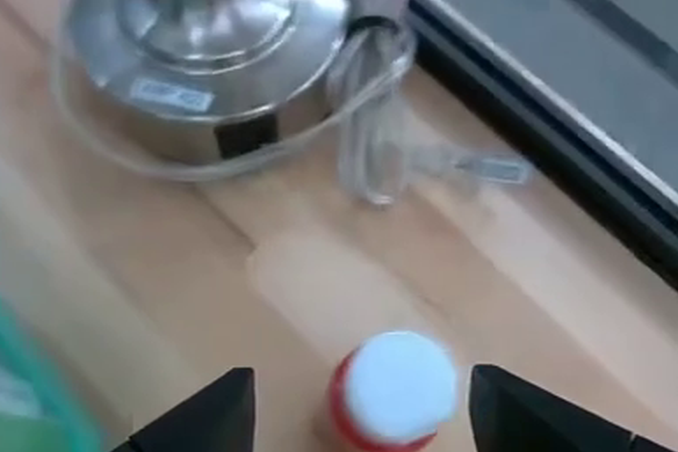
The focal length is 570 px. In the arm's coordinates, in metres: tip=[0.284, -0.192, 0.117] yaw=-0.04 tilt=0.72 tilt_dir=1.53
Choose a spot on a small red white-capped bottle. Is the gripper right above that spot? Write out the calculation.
Small red white-capped bottle: pixel (392, 389)
Where the gripper would land: (365, 418)
Offset right in the picture ≈ 0.007 m
Offset up in the picture ≈ 0.007 m
Picture right, in the arm's axes = (cos(yaw), sin(yaw)) = (cos(-0.04), sin(-0.04)) = (0.999, -0.040)
Picture up, in the arm's axes = (-sin(yaw), cos(yaw)) = (0.040, 0.999)
Move = offset right × picture right + offset up × picture up = 0.007 × (0.999, -0.040) + 0.007 × (0.040, 0.999) = (0.007, 0.007) m
Goal = tip + move = (0.284, -0.192) + (0.007, 0.007) = (0.291, -0.185) m
Distance to move = √(0.007² + 0.007²) = 0.010 m
Lined up (within 0.02 m)? 0.010 < 0.02, so yes
